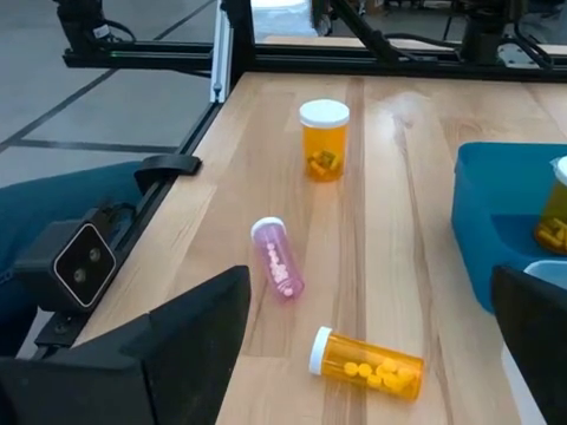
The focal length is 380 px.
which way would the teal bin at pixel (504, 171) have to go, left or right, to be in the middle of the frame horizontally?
Left.
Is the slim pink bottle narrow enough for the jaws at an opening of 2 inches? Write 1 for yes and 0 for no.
1
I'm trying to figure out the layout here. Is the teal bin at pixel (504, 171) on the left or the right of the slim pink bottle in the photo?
Right.
